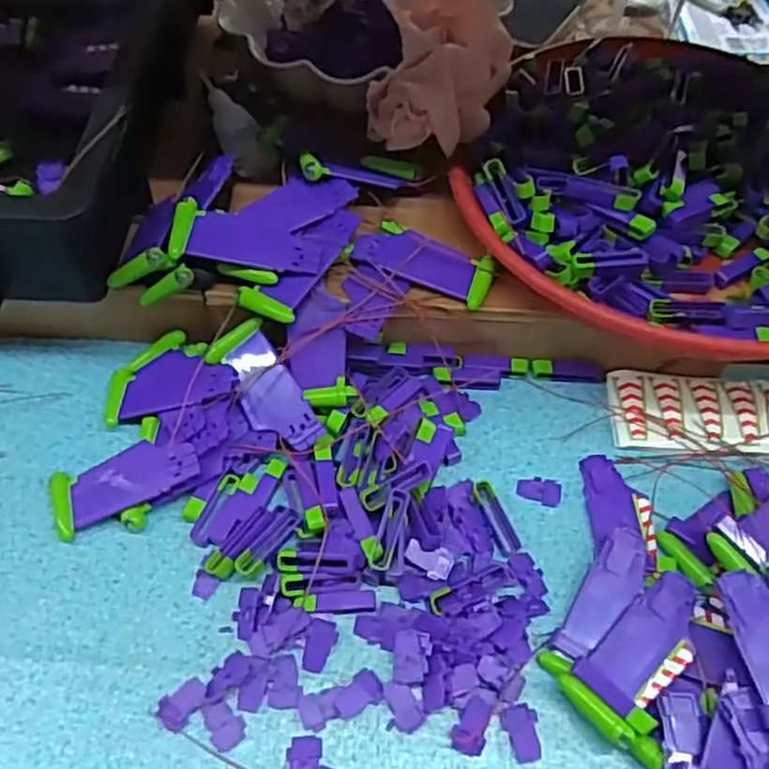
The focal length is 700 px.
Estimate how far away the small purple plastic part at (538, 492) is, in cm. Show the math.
Endpoints: (516, 487), (561, 496)
Physical size ≈ 2.9 cm
Apparent size = √((561 - 516)² + (496 - 487)²) = 46 px
Distance from the camera = focal length × physical size / apparent size = 700 × 2.9 / 46 = 44.1 cm
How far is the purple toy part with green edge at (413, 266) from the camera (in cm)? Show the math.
Endpoints: (360, 235), (490, 289)
Physical size ≈ 9.0 cm
Apparent size = √((490 - 360)² + (289 - 235)²) = 141 px
Distance from the camera = focal length × physical size / apparent size = 700 × 9.0 / 141 = 44.7 cm
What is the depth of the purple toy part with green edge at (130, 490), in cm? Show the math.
Endpoints: (52, 512), (193, 445)
Physical size ≈ 9.2 cm
Apparent size = √((193 - 52)² + (512 - 445)²) = 156 px
Distance from the camera = focal length × physical size / apparent size = 700 × 9.2 / 156 = 41.3 cm
